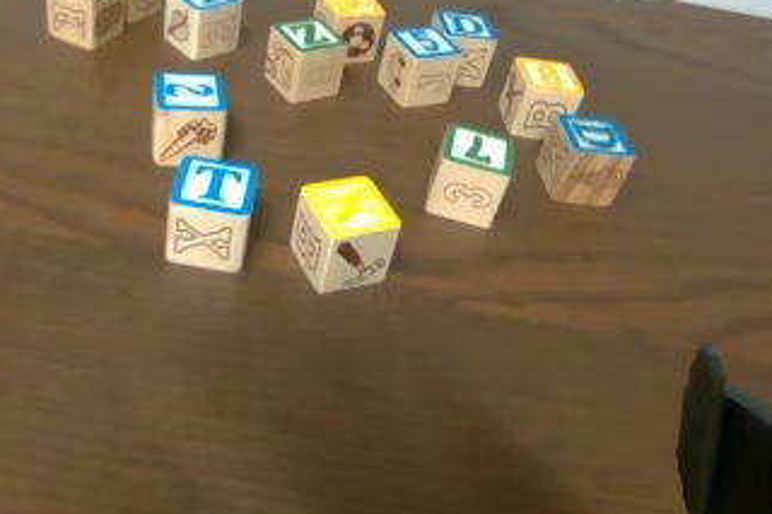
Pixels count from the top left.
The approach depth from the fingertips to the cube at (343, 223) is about 7.1 inches.
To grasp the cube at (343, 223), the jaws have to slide right.
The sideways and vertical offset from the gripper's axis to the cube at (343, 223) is 0.9 inches to the right and 2.3 inches down.
